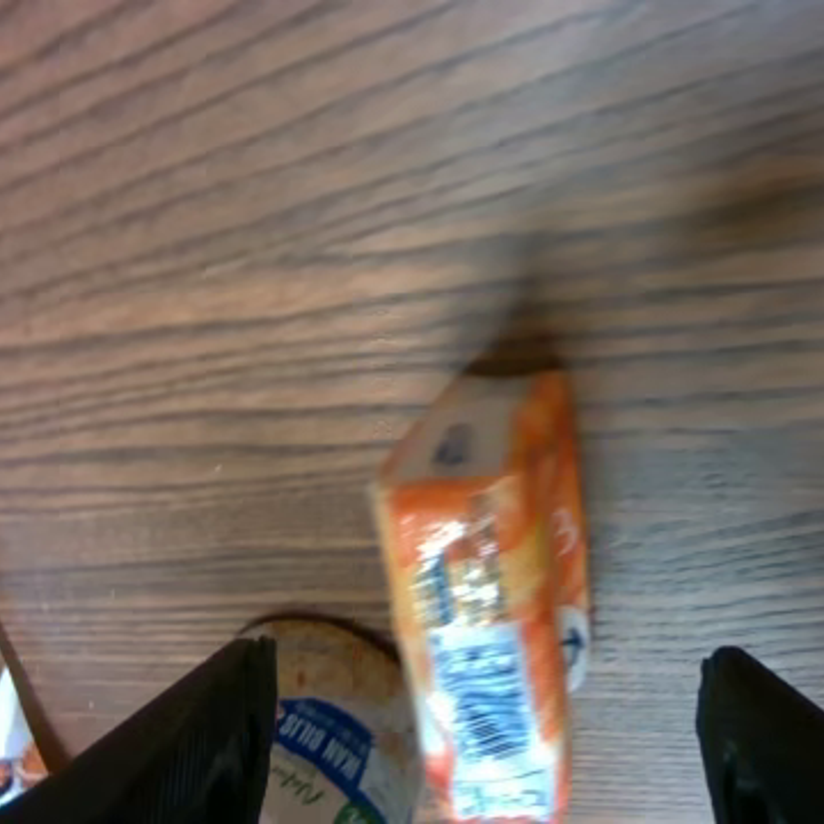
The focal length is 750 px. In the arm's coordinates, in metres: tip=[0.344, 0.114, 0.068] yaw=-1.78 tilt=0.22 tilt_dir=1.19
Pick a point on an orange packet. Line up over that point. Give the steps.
Orange packet: at (477, 495)
Where the gripper would land: (527, 566)
Error right in the picture: about -0.008 m
Error up in the picture: about 0.013 m
Picture right, in the arm's axes = (cos(yaw), sin(yaw)) = (cos(-1.78), sin(-1.78)) = (-0.208, -0.978)
Picture up, in the arm's axes = (-sin(yaw), cos(yaw)) = (0.978, -0.208)
Move = error right * picture right + error up * picture up = -0.008 * (-0.208, -0.978) + 0.013 * (0.978, -0.208) = (0.014, 0.005) m
Target = tip + move = (0.344, 0.114) + (0.014, 0.005) = (0.358, 0.119) m
Distance to move = sqrt(0.014^2 + 0.005^2) = 0.015 m
Lined up already (within 0.02 m)? 0.015 < 0.02, so yes
